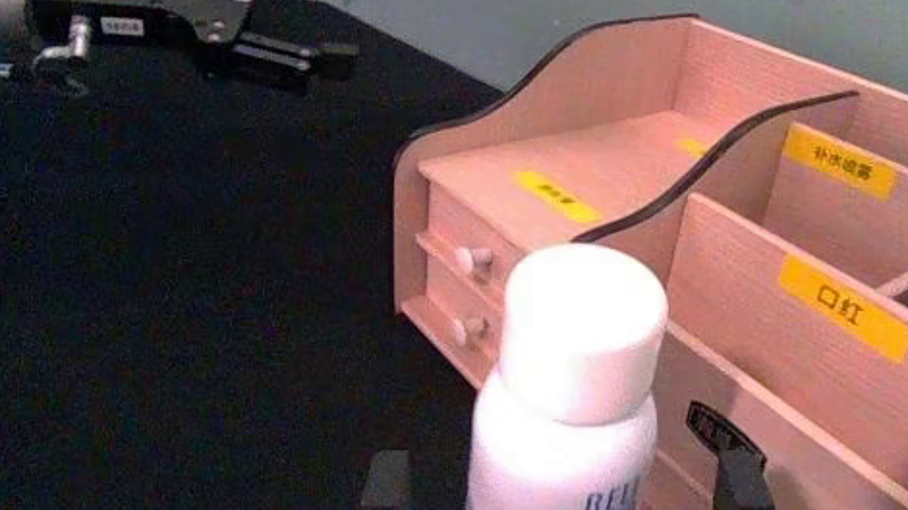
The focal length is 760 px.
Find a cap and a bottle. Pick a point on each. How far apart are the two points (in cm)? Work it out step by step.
Cap: pixel (582, 302), depth ≈ 15.8 cm
Bottle: pixel (565, 418), depth ≈ 16.0 cm
Offset across the image ≈ 2.5 cm
Depth offset = 16.0 - 15.8 = 0.2 cm
Straight-line distance = √(offset across the image² + depth offset²) = √(2.5² + 0.2²) = 2.5 cm
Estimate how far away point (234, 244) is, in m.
0.43
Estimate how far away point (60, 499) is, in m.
0.27
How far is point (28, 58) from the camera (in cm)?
36.4
